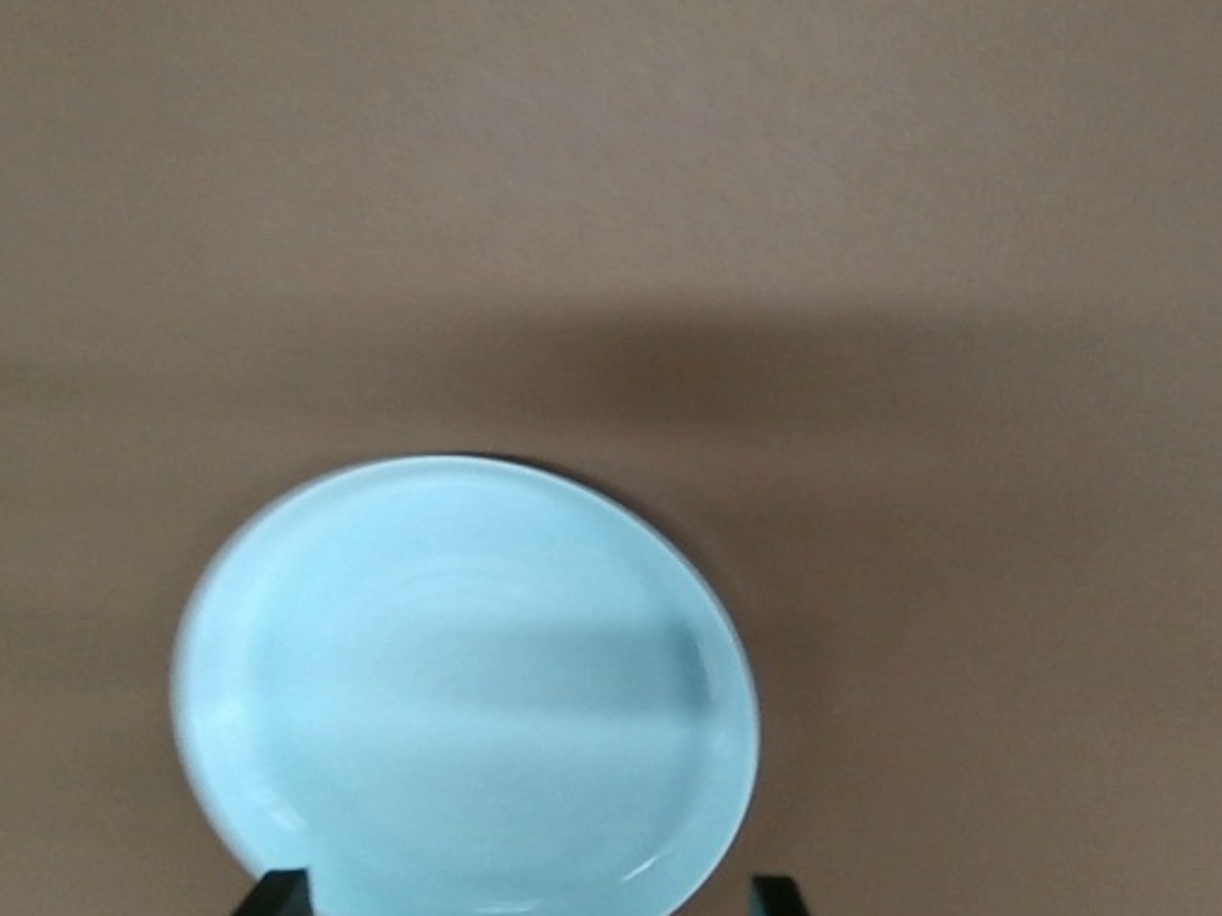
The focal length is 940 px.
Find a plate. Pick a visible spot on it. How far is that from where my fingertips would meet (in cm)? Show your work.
Where the fingertips would meet: pixel (537, 914), depth ≈ 16.4 cm
Plate: pixel (461, 693), depth ≈ 31.2 cm
Ahead = object depth - fingertip depth = 31.2 - 16.4 = 14.8 cm
Right of the fingertips ≈ -3.5 cm
Down from the fingertips ≈ -2.0 cm
Straight-line distance = sqrt(ahead^2 + right^2 + down^2) = sqrt(14.8^2 + (-3.5)^2 + (-2.0)^2) = 15.3 cm
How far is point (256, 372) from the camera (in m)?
0.282
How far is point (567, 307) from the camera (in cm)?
26.8
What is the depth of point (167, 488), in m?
0.297
